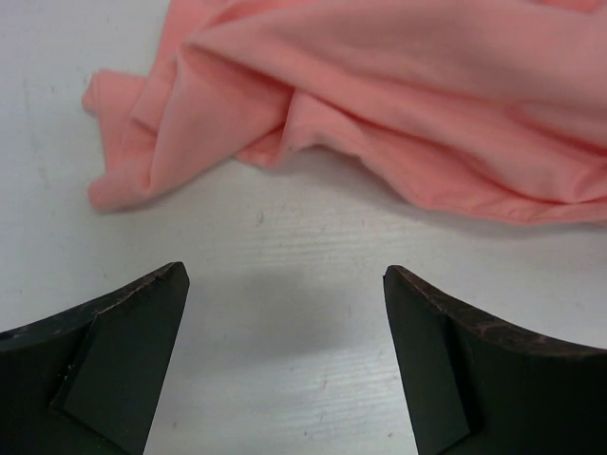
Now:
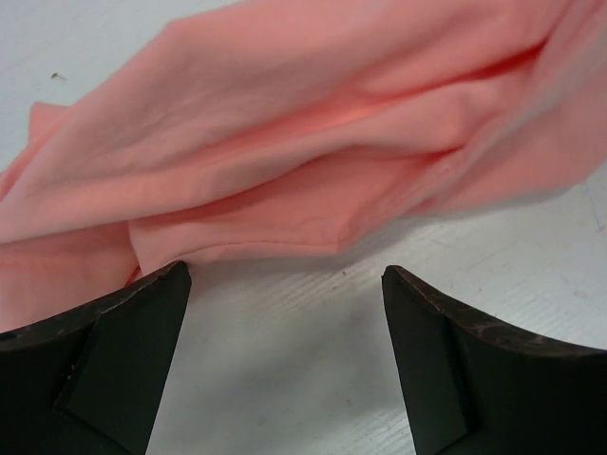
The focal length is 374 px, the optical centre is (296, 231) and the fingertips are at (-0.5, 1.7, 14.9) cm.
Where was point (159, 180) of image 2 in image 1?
[346, 80]
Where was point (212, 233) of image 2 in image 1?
[357, 136]
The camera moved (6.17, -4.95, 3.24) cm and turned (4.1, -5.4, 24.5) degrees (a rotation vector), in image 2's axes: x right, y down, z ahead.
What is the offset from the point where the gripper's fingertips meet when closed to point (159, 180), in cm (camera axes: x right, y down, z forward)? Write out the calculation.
Match in image 1: (346, 80)
Lens distortion: small
Without the rotation = (346, 80) rotated by (-4.1, 5.4, -24.5) degrees = (319, 94)
Shift in x = 319 - 159 = 160 px
Pixels from centre = 319 - 296 = 23 px
Depth = (focal length * move right - pixels from centre * move ahead) / shift = (374 * 6.17 - 23 * 3.24) / 160 = (2307.58 - 74.52) / 160 = 2233.06 / 160 = 14.0 cm
Right of the camera = (x - centre x) * depth / focal length = (159 - 296) * 14.0 / 374 = -5.1 cm
Down from the camera = (y - centre y) * depth / focal length = (180 - 231) * 14.0 / 374 = -1.9 cm
From the fingertips = (right, down, depth) - fingertips = (-5.1, -1.9, 14.0) - (-0.5, 1.7, 14.9) = (-4.6, -3.6, -0.9) cm
Between the fingers? no
